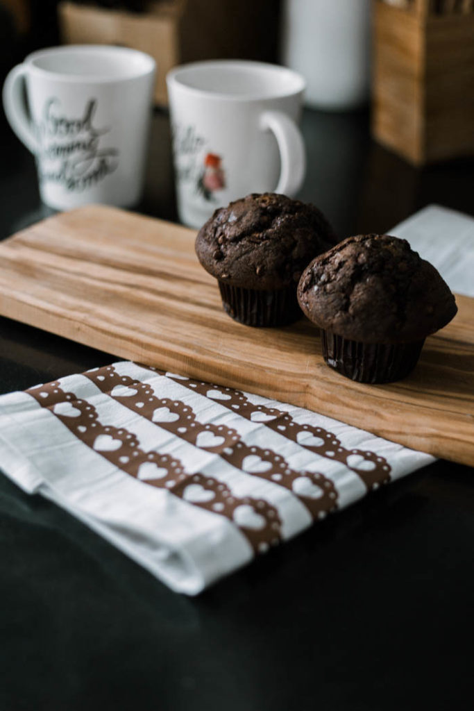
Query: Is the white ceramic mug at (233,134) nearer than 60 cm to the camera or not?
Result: no
